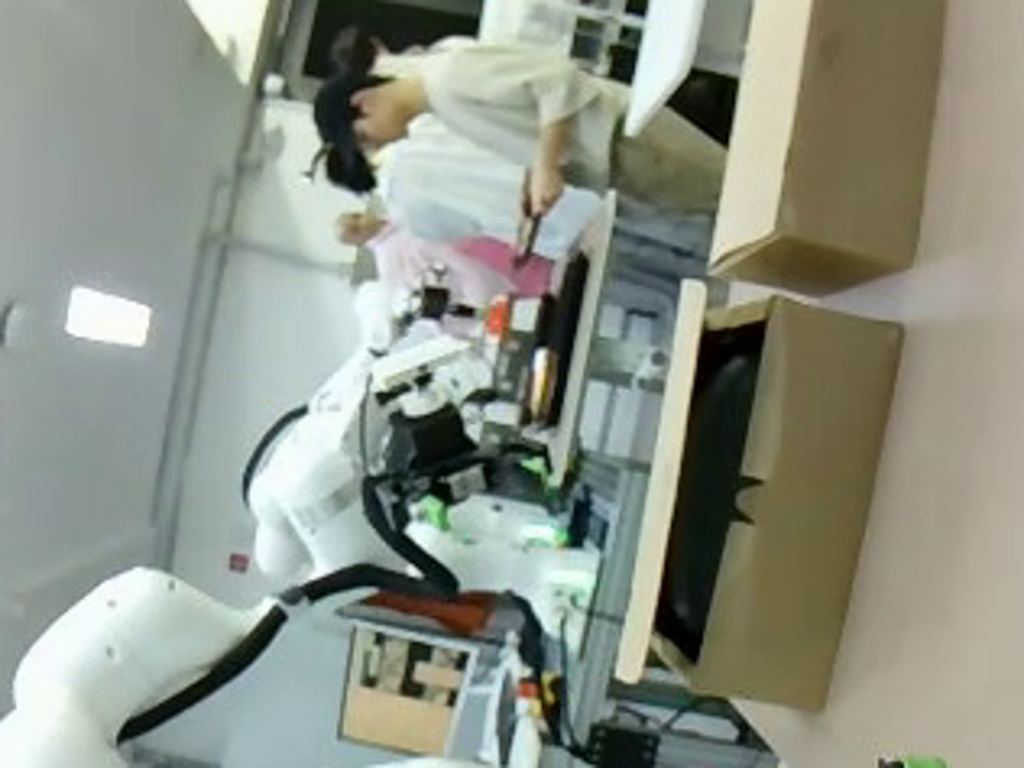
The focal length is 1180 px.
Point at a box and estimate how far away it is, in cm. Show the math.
Pixel: (811, 513)
Edge pixels: (725, 690), (794, 304)
Apparent size = √((794 − 725)² + (690 − 304)²) = 392 px
Real size ≈ 23.2 cm
Distance from the camera = focal length × real size / apparent size = 1180 × 23.2 / 392 = 69.8 cm
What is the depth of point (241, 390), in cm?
597.0
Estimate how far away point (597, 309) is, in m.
2.421
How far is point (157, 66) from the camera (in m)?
4.487
